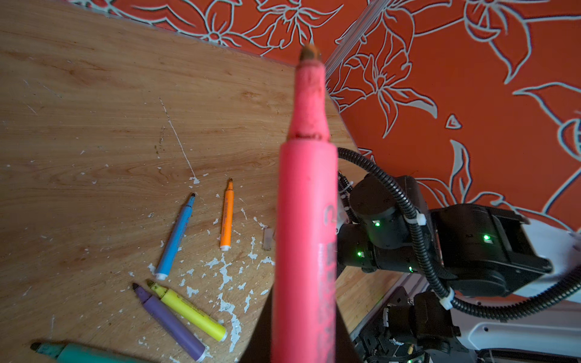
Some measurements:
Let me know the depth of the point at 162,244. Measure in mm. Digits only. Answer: 293
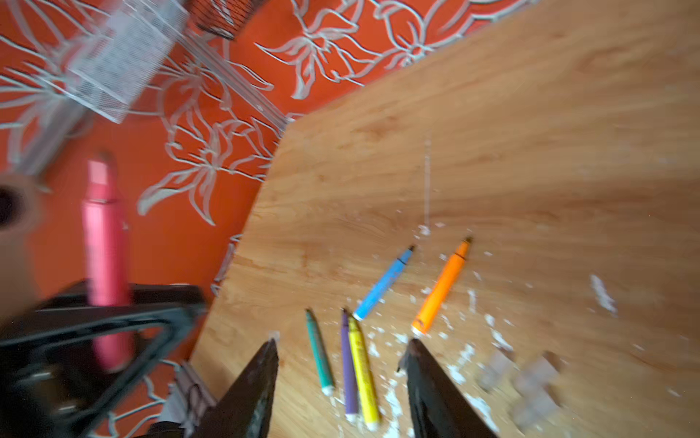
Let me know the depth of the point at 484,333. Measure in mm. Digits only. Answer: 250
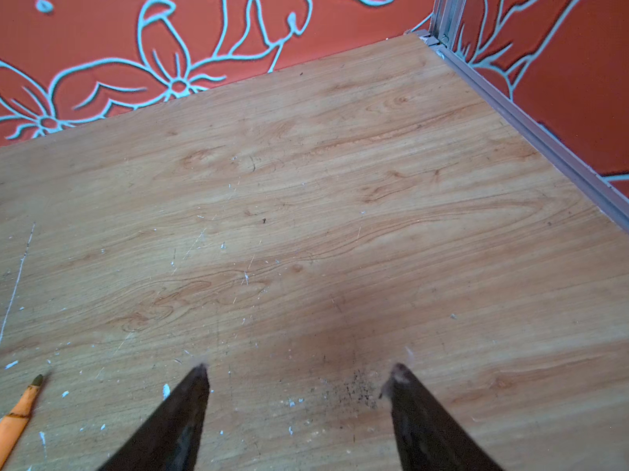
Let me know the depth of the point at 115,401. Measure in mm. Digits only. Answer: 195
